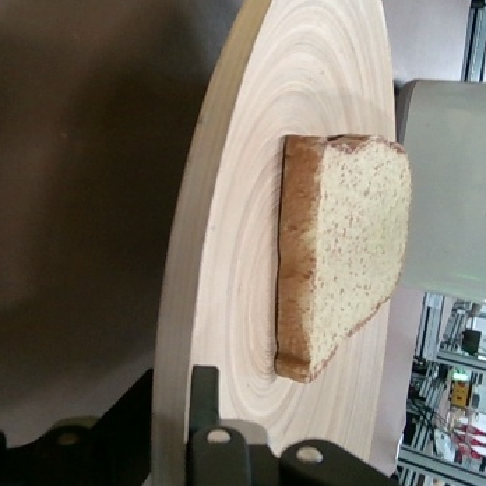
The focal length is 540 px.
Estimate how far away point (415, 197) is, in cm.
59.8
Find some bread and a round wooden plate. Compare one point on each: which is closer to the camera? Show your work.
Bread: pixel (345, 183), depth ≈ 25.3 cm
Round wooden plate: pixel (305, 69), depth ≈ 22.8 cm
Comparison: 22.8 < 25.3
Answer: round wooden plate
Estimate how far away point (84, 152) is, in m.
0.188
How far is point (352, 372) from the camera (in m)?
0.342
